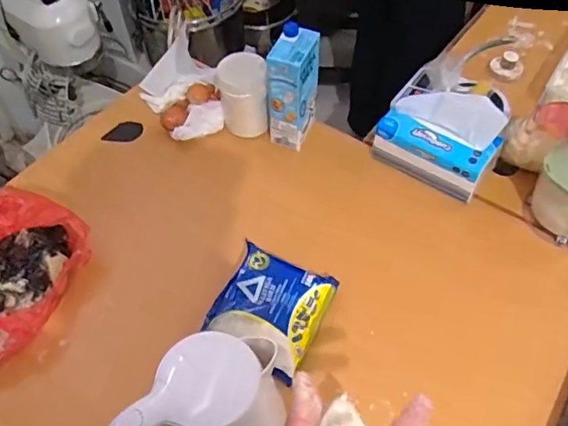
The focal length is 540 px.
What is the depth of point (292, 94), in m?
0.89
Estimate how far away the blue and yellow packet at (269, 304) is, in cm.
76.8
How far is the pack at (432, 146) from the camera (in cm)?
90.5
